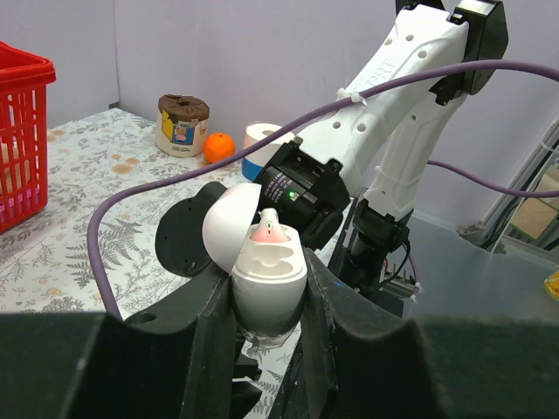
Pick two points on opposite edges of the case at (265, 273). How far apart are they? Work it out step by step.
Physical size ≈ 5.7 cm
Edge pixels: (229, 188), (291, 332)
Size in pixels = √((291 - 229)² + (332 - 188)²) = 157 px
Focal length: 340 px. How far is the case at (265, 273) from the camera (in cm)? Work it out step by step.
Distance = focal length · physical size / size in pixels = 340 · 5.7 / 157 = 12.3 cm
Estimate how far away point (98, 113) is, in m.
0.947
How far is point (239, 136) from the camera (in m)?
0.914
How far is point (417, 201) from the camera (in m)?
0.835
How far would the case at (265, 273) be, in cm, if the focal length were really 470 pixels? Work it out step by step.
Distance = focal length · physical size / size in pixels = 470 · 5.7 / 157 = 17.1 cm
